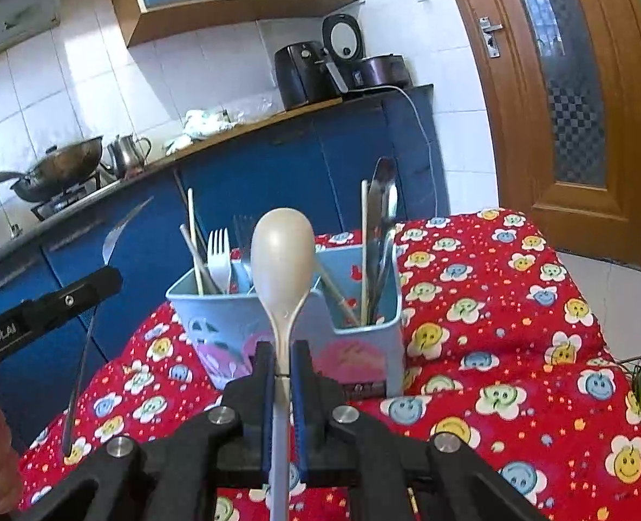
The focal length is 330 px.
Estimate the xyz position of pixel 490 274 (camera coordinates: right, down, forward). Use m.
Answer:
(0.196, 0.015, 0.346)

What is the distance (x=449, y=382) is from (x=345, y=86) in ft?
3.914

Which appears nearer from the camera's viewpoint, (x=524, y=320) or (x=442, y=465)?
(x=442, y=465)

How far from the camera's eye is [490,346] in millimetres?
266

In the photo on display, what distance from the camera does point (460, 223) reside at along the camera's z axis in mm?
475

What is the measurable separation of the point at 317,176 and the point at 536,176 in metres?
0.979

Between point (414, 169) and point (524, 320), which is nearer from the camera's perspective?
point (524, 320)

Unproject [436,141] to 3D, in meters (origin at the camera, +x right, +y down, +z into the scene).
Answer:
(0.580, -0.579, 1.488)

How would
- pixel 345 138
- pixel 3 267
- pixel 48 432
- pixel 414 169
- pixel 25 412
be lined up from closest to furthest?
pixel 48 432
pixel 3 267
pixel 25 412
pixel 345 138
pixel 414 169

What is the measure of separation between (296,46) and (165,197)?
849 millimetres

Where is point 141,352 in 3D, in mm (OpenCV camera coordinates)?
(-241, 126, 391)

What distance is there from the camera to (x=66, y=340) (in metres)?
0.612

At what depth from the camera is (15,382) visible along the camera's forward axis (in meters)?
0.519

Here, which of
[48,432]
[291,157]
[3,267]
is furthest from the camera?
[291,157]

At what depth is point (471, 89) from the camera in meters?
1.235

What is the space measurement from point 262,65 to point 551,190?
4.652 feet

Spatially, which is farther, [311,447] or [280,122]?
[280,122]

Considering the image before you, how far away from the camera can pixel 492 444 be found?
177 millimetres

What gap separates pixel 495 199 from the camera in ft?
4.695

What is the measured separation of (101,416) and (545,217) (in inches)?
63.64

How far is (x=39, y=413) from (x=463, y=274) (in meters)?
0.988

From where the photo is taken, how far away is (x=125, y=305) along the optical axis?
0.710 meters

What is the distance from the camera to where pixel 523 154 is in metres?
1.195
